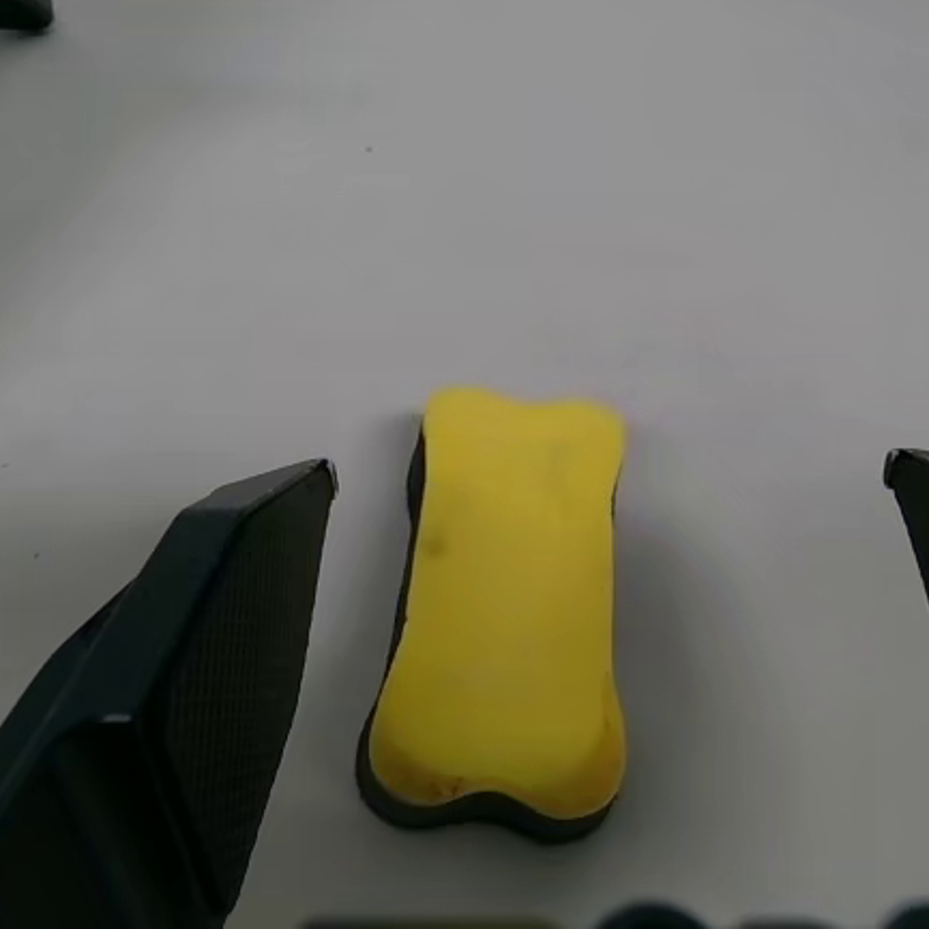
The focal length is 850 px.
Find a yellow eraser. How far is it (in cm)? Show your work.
Pixel: (500, 606)
Opposite edges: (484, 822), (529, 402)
Span in pixels = sqrt((529 - 484)^2 + (822 - 402)^2) = 422 px
True span: about 6.4 cm
Distance = focal length * true span / span in pixels = 850 * 6.4 / 422 = 12.9 cm
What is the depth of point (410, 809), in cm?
11.0
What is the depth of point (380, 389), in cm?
16.6
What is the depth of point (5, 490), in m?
0.142
